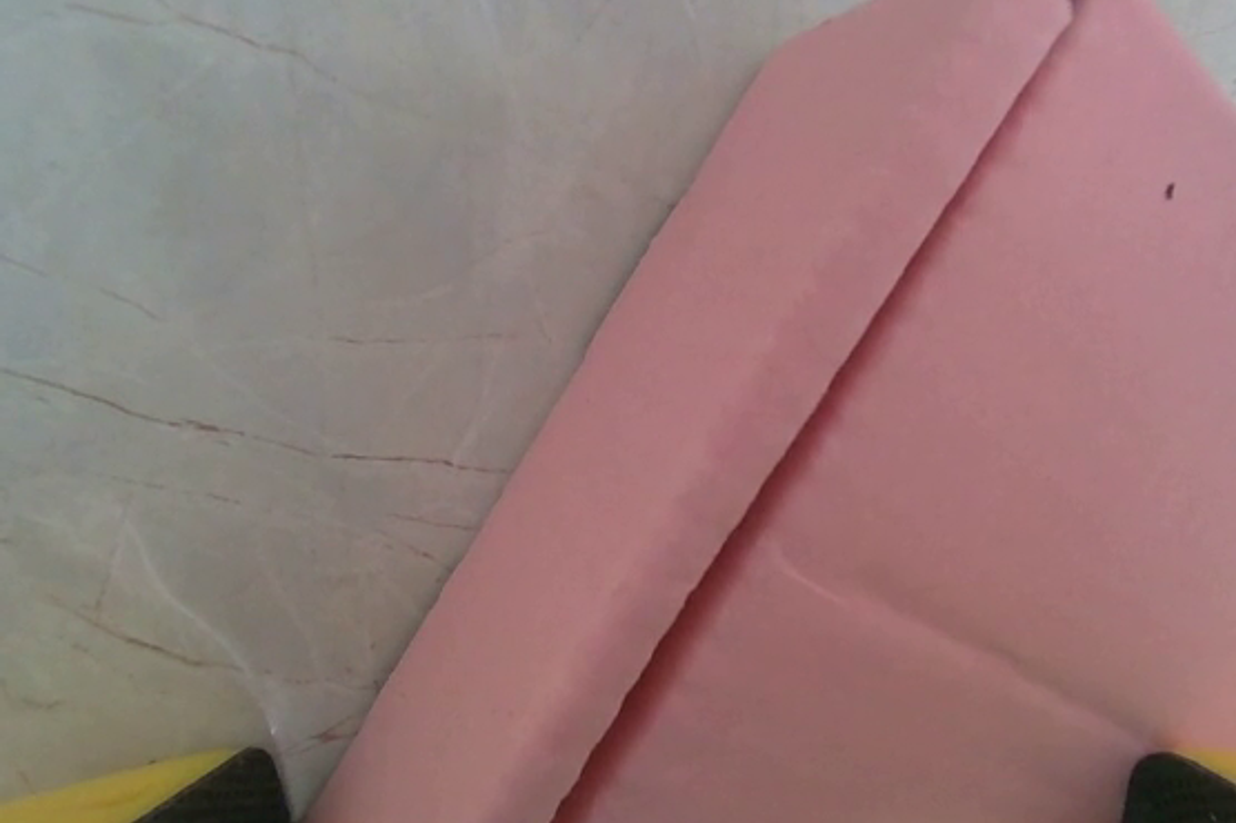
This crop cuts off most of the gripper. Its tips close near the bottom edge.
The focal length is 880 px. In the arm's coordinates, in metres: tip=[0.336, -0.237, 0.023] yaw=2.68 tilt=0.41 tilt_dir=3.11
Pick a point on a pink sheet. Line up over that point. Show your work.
Pink sheet: pixel (1001, 483)
Where the gripper would land: (706, 791)
Error right in the picture ≈ 0.021 m
Error up in the picture ≈ 0.036 m
Picture right, in the arm's axes = (cos(yaw), sin(yaw)) = (cos(2.68), sin(2.68)) = (-0.895, 0.445)
Picture up, in the arm's axes = (-sin(yaw), cos(yaw)) = (-0.445, -0.895)
Move = error right × picture right + error up × picture up = 0.021 × (-0.895, 0.445) + 0.036 × (-0.445, -0.895) = (-0.035, -0.023) m
Goal = tip + move = (0.336, -0.237) + (-0.035, -0.023) = (0.301, -0.260) m
Length of the move = √((-0.035)² + (-0.023)²) = 0.042 m
Lined up before moving (within 0.02 m)? 0.042 ≥ 0.02, so no
